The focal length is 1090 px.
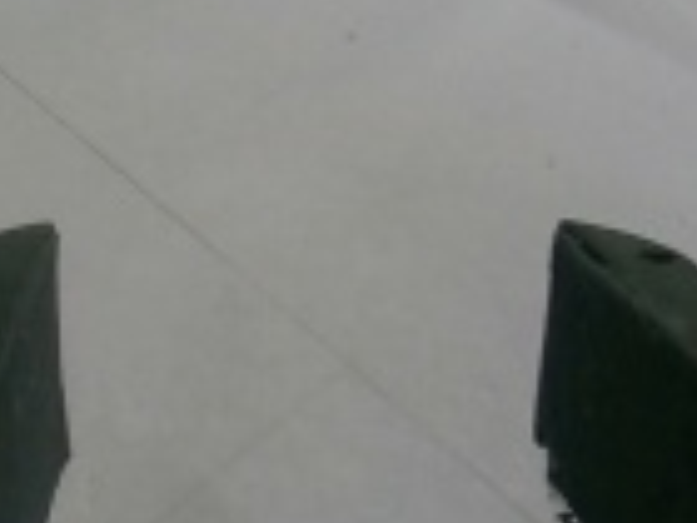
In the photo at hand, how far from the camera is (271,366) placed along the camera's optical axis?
0.182 m

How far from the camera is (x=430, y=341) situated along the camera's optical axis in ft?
0.615

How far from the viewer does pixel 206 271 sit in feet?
0.637

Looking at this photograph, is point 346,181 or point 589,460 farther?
point 346,181

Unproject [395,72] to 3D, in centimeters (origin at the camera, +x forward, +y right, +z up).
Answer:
(22.9, 0.9, 4.0)

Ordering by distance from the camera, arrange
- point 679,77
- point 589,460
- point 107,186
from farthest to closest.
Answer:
point 679,77, point 107,186, point 589,460

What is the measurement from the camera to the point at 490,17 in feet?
0.790

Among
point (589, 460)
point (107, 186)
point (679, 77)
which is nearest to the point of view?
point (589, 460)

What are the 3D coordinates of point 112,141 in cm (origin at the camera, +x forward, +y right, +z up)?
(21.3, -4.8, 2.4)

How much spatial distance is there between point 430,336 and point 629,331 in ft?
0.329

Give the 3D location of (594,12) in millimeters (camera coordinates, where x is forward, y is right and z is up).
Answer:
(243, 53, 54)

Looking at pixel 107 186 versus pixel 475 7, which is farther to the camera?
pixel 475 7

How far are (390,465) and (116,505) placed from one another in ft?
0.142

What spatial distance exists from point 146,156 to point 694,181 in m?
0.104

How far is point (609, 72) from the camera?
231 mm

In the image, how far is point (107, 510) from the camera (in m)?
0.165

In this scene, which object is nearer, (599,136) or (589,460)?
(589,460)

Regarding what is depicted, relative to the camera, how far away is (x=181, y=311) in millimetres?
189

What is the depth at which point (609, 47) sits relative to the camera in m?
0.236

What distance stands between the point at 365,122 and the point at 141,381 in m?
0.073

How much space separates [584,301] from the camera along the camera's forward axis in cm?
9.5

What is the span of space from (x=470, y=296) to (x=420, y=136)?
0.039m
